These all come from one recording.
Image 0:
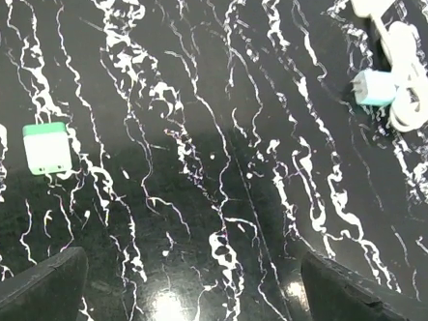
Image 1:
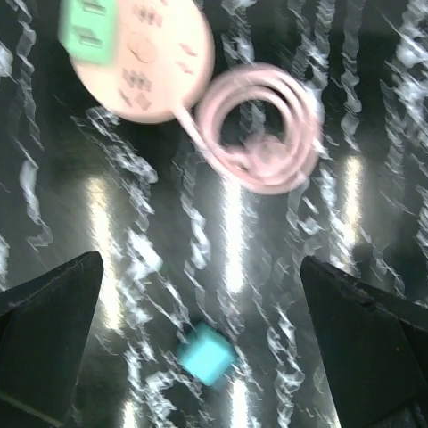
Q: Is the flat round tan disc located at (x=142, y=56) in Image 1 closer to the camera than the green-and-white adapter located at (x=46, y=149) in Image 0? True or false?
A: true
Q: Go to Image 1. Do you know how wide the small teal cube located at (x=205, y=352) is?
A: 4.8cm
